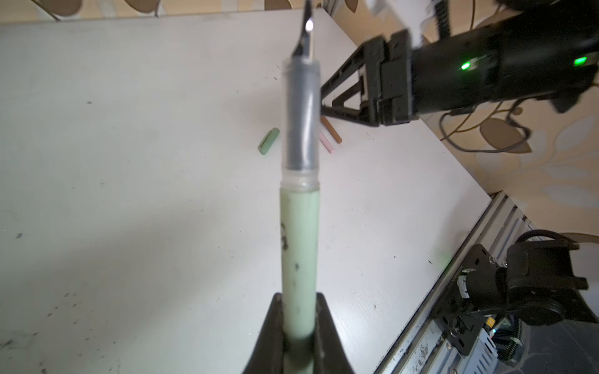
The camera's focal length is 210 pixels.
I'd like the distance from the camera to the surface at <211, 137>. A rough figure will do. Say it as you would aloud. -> fourteen inches
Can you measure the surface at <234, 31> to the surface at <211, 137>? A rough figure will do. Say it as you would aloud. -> twelve inches
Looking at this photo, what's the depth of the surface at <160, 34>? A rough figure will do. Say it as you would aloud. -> sixteen inches
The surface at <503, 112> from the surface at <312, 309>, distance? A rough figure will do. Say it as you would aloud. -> twenty-six inches
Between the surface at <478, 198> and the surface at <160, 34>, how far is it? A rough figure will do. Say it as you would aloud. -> thirty inches
